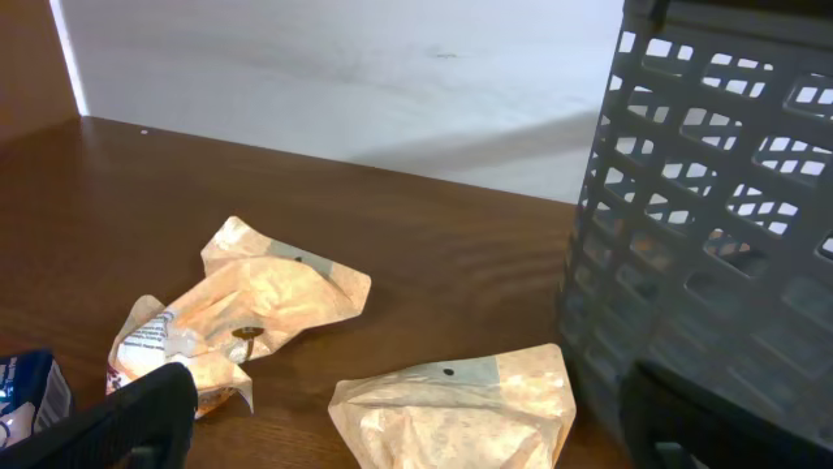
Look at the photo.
The beige packet at column 478, row 412: still ahead of the fingertips after they advance 2 in in the direction they face? Yes
gripper cam: up or down to line up with the beige packet at column 478, row 412? Down
Left or right of the claw is the beige packet at column 478, row 412? Right
